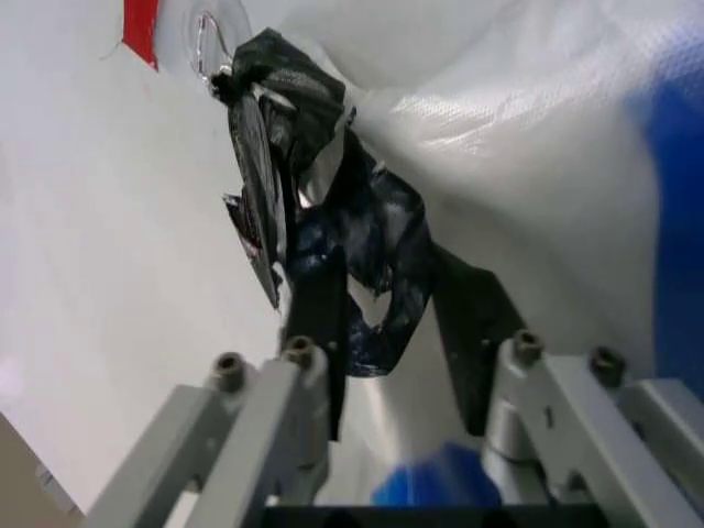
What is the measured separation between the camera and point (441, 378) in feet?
0.518

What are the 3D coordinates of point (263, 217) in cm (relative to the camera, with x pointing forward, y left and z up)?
(11.8, 2.8, 1.2)

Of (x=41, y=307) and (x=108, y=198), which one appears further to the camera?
(x=41, y=307)

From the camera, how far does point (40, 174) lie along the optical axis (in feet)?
0.916

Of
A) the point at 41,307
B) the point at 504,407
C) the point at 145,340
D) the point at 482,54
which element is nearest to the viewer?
the point at 504,407

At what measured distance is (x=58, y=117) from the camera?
0.241 meters

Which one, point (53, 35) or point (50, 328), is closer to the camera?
point (53, 35)

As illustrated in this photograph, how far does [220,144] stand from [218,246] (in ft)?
0.155

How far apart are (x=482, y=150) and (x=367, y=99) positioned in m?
0.041

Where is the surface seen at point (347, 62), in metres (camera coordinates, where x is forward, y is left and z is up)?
(0.129, 0.000, 0.055)

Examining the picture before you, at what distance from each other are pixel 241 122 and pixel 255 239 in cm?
3.0

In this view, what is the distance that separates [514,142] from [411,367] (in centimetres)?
8.4

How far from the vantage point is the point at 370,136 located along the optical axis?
125 mm

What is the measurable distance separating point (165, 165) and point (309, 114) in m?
0.131

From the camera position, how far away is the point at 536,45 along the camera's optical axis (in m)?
0.102

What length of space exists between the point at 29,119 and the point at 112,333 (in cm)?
14.0

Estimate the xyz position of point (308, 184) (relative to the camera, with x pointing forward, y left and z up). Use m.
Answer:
(0.117, 0.013, 0.020)

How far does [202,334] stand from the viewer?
24.3 cm

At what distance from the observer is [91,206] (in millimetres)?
259

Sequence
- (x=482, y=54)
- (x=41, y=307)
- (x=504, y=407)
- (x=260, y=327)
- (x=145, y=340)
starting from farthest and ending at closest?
1. (x=41, y=307)
2. (x=145, y=340)
3. (x=260, y=327)
4. (x=482, y=54)
5. (x=504, y=407)

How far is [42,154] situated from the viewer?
0.267m

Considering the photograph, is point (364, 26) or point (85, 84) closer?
point (364, 26)

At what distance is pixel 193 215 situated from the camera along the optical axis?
0.205 meters
